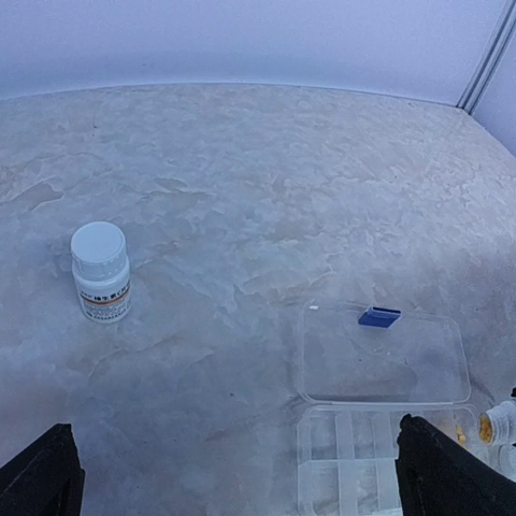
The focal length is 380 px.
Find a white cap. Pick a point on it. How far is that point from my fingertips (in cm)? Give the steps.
Where the fingertips would meet: pixel (237, 446), depth ≈ 9.4 cm
White cap: pixel (97, 244), depth ≈ 18.7 cm
Ahead = object depth - fingertip depth = 18.7 - 9.4 = 9.3 cm
Right of the fingertips ≈ -7.1 cm
Down from the fingertips ≈ -5.8 cm
Distance = √(ahead² + right² + down²) = √(9.3² + (-7.1)² + (-5.8)²) = 13.1 cm
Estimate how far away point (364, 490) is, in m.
0.179
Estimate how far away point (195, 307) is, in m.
0.242
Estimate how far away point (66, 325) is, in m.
0.215
